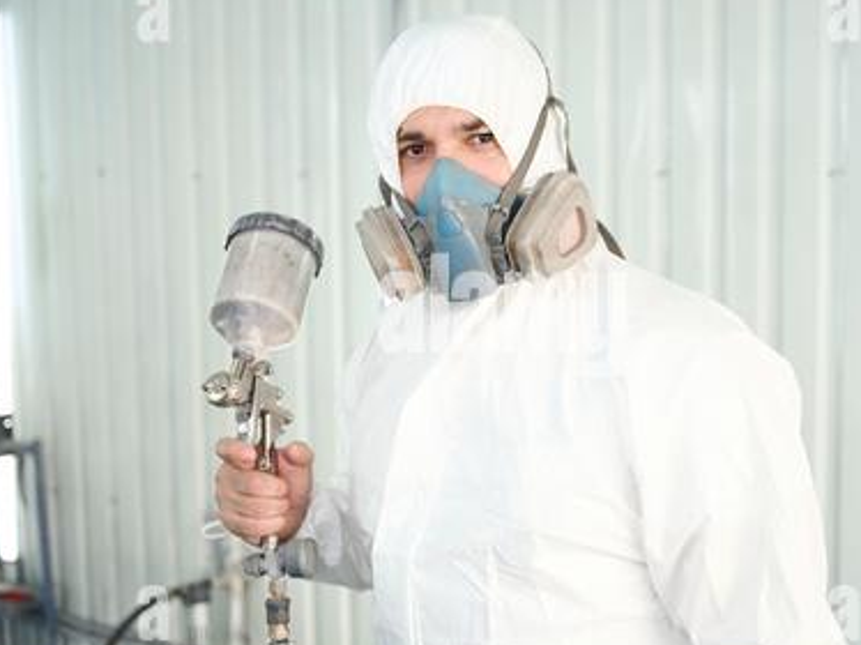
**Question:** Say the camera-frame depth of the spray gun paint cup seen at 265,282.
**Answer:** Approx. 1.42m.

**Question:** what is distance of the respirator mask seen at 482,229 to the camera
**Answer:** Approx. 1.45m.

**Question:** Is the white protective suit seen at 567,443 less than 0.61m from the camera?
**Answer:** No.

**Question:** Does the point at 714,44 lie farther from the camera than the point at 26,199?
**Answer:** No.

